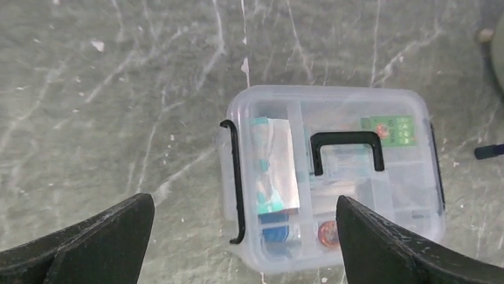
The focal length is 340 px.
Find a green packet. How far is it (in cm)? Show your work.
Location: (395, 129)
Opposite edges: (387, 116), (389, 147)
Size in pixels = √((389 − 387)² + (147 − 116)²) = 31 px
Real size ≈ 3.2 cm
Depth = focal length × real size ÷ size in pixels = 340 × 3.2 ÷ 31 = 35.1 cm
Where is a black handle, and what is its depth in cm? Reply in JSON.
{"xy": [355, 137], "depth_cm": 33.1}
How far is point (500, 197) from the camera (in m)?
0.56
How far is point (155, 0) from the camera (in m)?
0.42
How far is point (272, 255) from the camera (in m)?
0.29
